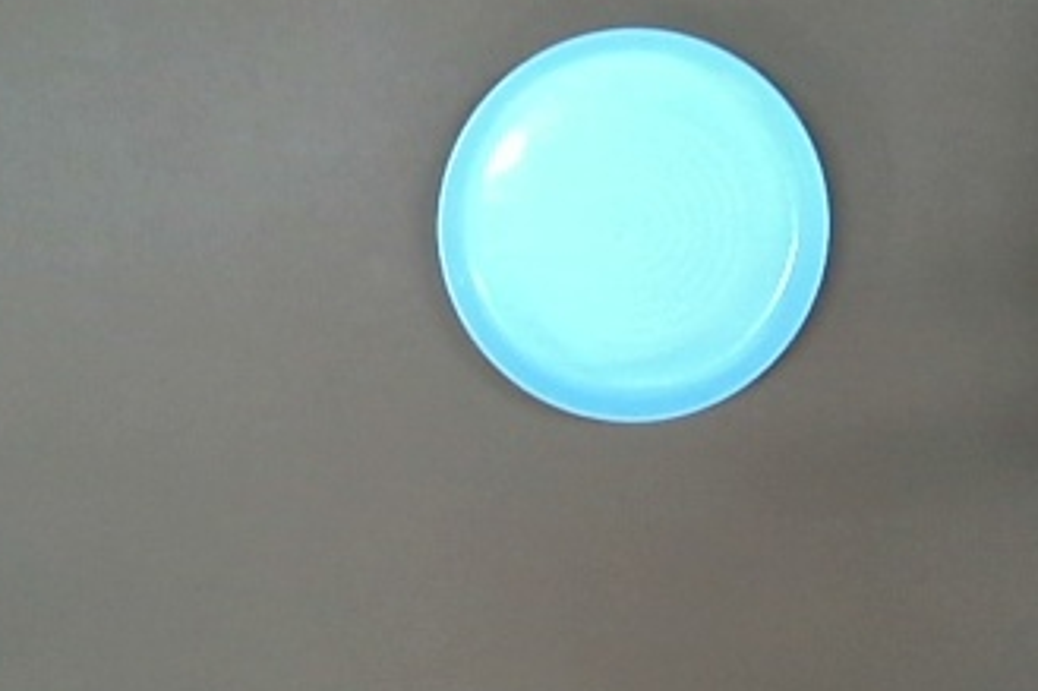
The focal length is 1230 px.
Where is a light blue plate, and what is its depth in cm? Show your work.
Pixel: (632, 197)
Edge pixels: (634, 29), (634, 421)
Size in the image = 421 - 29 = 392 px
Physical size ≈ 18.6 cm
Depth = focal length × physical size / size in the image = 1230 × 18.6 / 392 = 58.4 cm
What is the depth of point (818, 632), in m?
0.626
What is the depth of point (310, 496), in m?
0.632
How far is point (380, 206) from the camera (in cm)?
60.7
